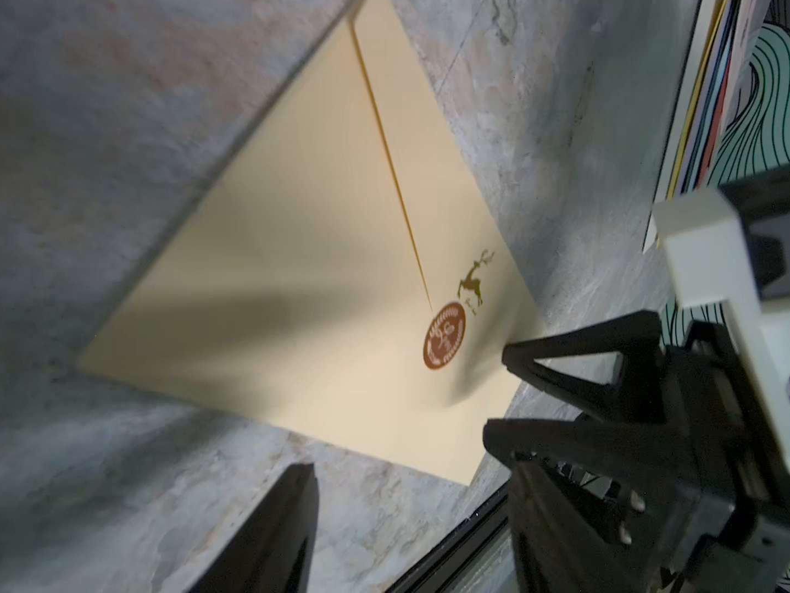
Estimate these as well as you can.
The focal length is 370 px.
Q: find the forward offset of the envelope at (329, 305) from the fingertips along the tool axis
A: It's 3.7 centimetres.
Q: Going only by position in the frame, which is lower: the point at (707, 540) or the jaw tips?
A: The point at (707, 540) is lower in the frame.
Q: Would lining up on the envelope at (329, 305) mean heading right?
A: no
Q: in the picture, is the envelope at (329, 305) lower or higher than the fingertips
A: In the picture, the envelope at (329, 305) appears higher than the fingertips.
